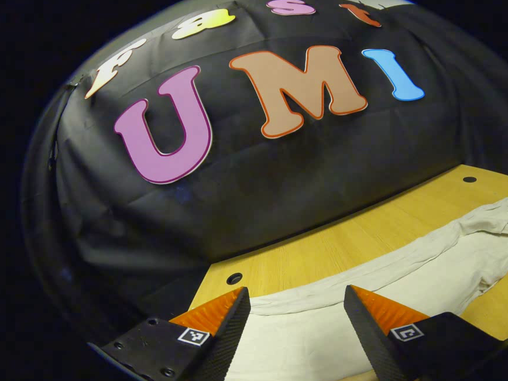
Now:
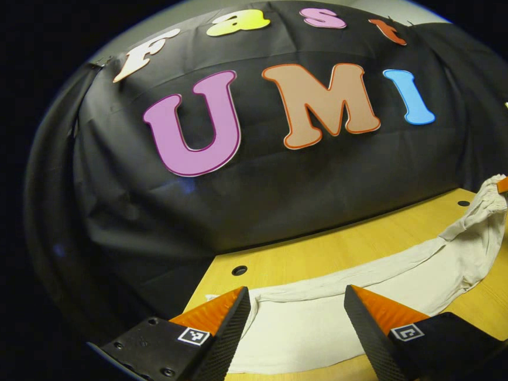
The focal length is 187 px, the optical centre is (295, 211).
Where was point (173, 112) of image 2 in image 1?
[141, 118]
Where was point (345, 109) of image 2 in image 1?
[325, 90]
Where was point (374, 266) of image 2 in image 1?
[383, 261]
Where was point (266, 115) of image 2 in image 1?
[238, 105]
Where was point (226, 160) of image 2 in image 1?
[200, 160]
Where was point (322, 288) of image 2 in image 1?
[323, 292]
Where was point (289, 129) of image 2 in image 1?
[266, 117]
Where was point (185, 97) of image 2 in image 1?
[152, 100]
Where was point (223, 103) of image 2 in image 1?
[190, 100]
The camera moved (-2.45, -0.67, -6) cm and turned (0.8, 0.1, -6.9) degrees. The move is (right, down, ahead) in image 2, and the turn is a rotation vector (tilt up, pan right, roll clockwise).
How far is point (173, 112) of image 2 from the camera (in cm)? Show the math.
Match in image 1: (141, 118)
Lens distortion: too large to triangulate
Depth ≈ 36.5 cm
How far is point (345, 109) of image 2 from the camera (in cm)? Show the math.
Match in image 1: (325, 90)
Lens distortion: too large to triangulate
Depth ≈ 45.2 cm
